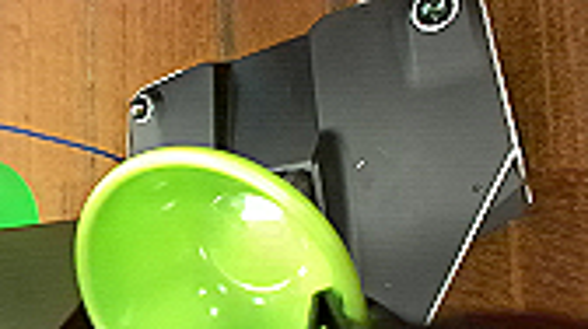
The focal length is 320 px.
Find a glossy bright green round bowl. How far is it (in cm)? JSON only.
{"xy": [211, 250], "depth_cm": 15.6}
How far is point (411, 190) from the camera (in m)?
0.39
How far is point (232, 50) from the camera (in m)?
0.88
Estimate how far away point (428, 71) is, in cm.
40.0
